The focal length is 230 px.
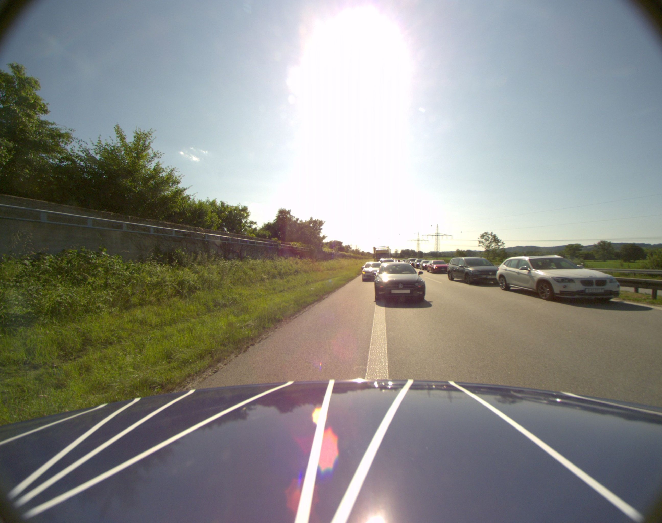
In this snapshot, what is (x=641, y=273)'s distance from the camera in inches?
769

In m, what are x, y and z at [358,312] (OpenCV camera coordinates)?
(0.83, 1.55, 7.37)

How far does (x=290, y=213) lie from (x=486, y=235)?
56081 mm

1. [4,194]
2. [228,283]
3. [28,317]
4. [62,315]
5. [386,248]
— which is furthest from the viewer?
[386,248]

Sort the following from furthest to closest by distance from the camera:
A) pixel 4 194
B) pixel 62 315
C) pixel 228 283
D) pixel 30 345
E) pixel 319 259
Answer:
1. pixel 319 259
2. pixel 228 283
3. pixel 4 194
4. pixel 62 315
5. pixel 30 345

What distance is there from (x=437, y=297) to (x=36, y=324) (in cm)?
1144

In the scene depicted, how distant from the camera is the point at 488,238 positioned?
60.3m

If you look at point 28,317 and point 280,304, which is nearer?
point 28,317

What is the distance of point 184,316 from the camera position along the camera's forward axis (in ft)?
21.3

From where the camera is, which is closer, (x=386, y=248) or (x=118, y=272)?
(x=118, y=272)

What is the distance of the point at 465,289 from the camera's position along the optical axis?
12223 mm

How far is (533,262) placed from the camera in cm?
921

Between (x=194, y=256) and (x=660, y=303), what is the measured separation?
1625 cm

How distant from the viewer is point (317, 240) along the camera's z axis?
97.5 ft

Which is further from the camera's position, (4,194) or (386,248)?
(386,248)

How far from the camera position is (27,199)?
21.2 ft

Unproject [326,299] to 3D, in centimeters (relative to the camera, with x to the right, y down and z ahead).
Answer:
(-27, 156, 1025)

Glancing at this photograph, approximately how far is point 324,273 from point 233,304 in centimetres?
1527

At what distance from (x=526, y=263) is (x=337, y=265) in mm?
27105

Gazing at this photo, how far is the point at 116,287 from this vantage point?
6016 millimetres

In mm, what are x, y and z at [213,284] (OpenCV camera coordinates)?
(-4508, 778, 8808)

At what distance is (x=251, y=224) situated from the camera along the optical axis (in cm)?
1554

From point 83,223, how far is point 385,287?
8.80m
